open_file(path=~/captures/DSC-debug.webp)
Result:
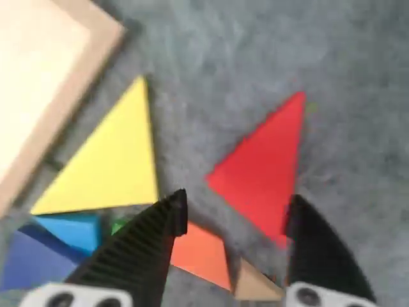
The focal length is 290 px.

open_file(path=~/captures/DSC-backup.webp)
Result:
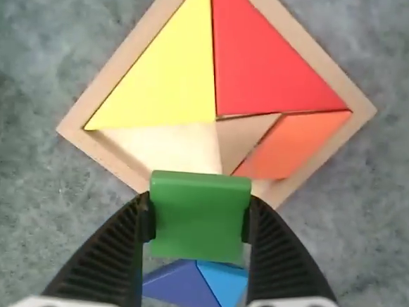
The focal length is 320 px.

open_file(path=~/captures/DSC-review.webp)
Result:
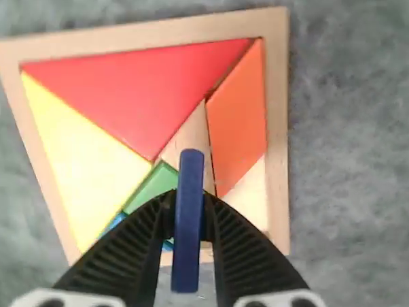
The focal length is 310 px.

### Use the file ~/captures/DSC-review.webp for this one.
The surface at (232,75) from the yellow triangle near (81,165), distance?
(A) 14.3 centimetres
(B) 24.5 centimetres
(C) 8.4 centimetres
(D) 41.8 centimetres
C

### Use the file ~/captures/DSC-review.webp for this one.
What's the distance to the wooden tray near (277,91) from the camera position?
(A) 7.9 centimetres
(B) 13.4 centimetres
B

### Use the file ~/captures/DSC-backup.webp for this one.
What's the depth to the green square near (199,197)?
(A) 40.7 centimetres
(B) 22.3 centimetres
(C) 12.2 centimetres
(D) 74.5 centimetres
C

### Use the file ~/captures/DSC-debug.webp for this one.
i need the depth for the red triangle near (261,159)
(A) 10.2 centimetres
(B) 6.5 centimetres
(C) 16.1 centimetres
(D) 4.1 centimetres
C

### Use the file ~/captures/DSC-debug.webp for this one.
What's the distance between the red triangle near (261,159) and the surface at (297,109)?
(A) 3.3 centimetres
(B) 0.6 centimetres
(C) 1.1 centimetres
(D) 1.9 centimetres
A

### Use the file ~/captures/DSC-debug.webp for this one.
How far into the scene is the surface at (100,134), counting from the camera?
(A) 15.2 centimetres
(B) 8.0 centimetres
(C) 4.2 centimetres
A

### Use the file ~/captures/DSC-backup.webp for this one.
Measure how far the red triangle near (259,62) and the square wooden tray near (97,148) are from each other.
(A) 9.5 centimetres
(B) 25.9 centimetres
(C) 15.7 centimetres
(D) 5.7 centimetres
A

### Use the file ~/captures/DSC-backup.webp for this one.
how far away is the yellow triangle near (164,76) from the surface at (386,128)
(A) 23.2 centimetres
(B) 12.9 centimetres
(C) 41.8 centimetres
B

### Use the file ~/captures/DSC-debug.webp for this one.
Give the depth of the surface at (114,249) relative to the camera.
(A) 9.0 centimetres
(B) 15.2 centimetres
A

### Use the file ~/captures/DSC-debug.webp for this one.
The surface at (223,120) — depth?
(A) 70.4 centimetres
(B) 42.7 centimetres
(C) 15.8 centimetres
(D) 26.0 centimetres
C

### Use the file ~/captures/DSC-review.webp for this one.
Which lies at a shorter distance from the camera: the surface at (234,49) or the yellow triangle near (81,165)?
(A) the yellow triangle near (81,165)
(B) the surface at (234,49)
B

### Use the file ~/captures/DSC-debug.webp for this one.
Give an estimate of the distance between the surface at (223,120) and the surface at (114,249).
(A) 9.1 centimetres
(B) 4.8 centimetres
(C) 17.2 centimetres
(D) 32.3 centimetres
A

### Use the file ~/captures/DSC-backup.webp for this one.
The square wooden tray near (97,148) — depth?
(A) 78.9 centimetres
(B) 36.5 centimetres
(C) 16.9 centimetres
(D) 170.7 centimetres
C

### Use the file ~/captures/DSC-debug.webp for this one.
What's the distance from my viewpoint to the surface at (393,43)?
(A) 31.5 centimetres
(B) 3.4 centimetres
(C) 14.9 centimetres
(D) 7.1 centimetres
C

